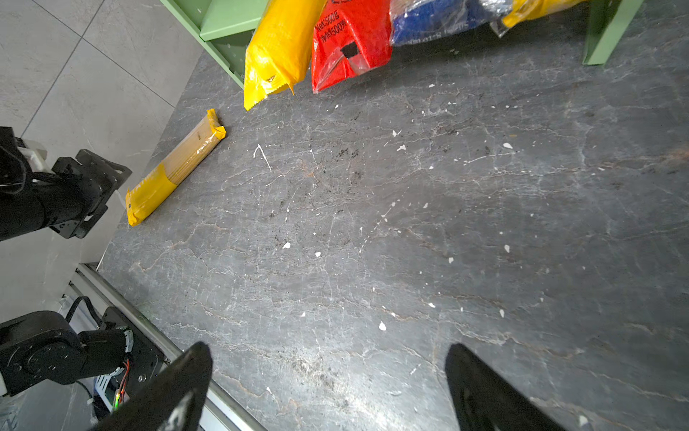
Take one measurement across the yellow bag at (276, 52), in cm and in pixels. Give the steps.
True span ≈ 5.7 cm
Edges: (248, 45), (309, 61)
Span in pixels = √((309 − 248)² + (61 − 45)²) = 63 px
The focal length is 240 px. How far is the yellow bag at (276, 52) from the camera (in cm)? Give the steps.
Distance from the camera = focal length × true span / span in pixels = 240 × 5.7 / 63 = 21.7 cm
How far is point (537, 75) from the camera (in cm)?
26.7
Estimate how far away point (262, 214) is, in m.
0.38
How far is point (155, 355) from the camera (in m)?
0.37
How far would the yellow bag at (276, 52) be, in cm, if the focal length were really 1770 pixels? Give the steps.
Distance from the camera = focal length × true span / span in pixels = 1770 × 5.7 / 63 = 160.1 cm
